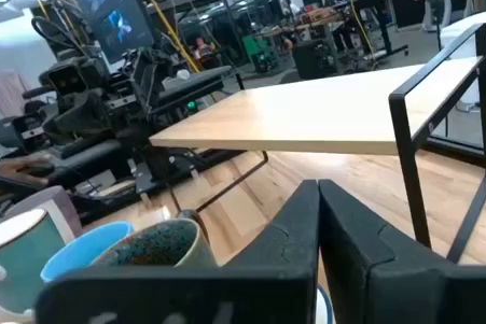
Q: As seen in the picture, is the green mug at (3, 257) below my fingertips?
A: Yes.
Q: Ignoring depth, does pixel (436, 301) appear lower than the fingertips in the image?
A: Yes.
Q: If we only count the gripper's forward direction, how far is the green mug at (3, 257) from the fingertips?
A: Looks like 21.6 cm.
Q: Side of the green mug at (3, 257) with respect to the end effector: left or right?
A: Should be left.
